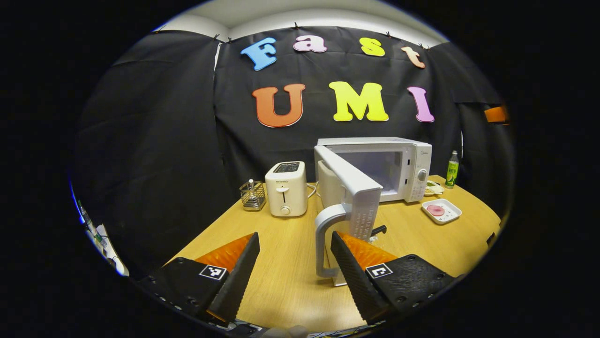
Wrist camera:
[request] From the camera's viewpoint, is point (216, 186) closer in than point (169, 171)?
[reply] no
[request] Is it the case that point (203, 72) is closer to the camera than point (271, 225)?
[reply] no
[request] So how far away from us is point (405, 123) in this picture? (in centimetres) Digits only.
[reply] 69.9
